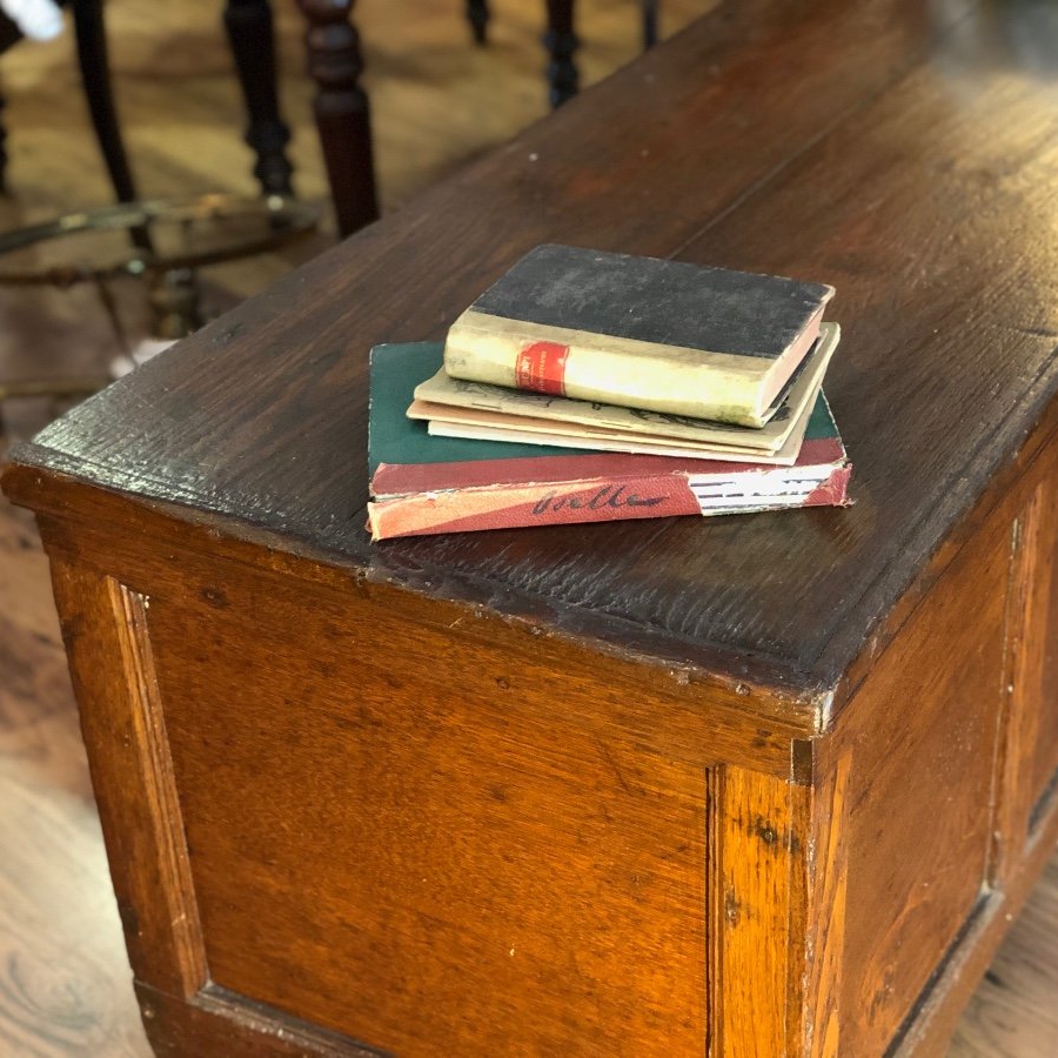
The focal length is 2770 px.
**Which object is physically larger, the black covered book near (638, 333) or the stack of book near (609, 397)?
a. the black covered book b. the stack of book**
b.

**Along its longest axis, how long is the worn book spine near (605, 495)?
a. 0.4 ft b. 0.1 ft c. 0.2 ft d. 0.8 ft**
d.

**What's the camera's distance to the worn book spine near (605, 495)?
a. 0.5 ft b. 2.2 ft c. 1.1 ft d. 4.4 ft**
d.

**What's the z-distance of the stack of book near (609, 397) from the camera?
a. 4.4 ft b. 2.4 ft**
a.

